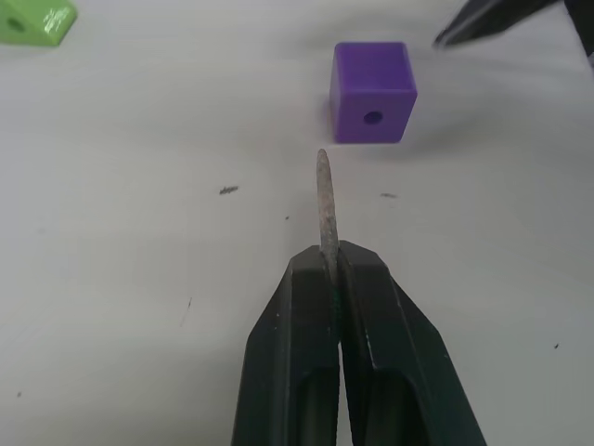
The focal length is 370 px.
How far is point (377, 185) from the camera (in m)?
0.138
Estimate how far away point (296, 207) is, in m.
0.133
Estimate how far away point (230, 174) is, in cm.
14.1
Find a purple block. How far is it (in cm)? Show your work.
Pixel: (372, 90)
Endpoints: (374, 42), (374, 143)
Span in pixels = 143 - 42 = 101 px
Physical span: about 3.8 cm
Depth = focal length * physical span / span in pixels = 370 * 3.8 / 101 = 13.9 cm
